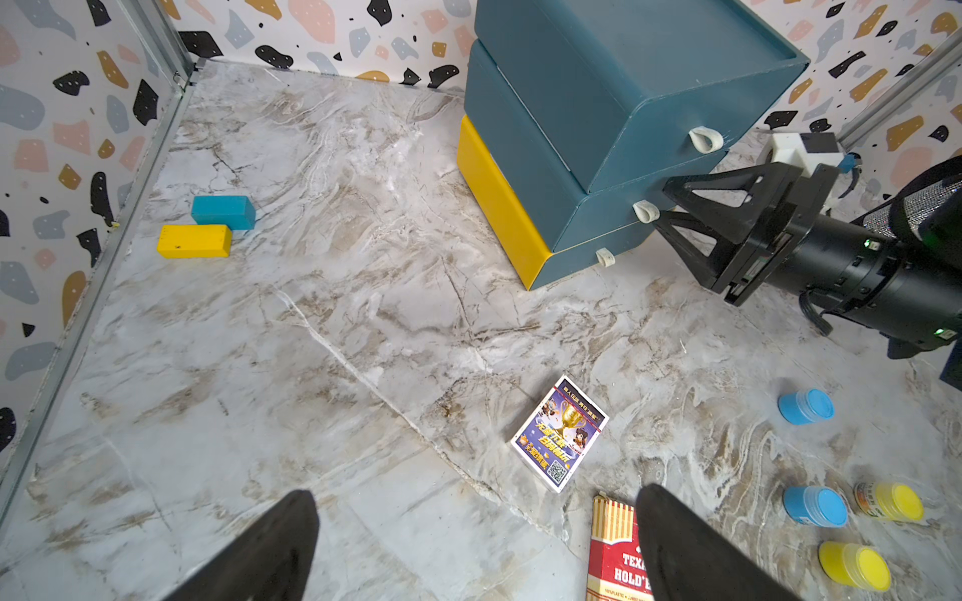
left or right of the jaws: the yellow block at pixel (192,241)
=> left
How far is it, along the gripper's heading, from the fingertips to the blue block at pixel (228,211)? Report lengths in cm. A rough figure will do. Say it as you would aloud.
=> twenty-nine centimetres
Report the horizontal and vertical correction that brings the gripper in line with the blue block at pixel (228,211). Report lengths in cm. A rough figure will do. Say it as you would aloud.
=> twenty-six centimetres left, then two centimetres up
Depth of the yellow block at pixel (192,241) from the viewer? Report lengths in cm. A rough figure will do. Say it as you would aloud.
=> thirty-four centimetres
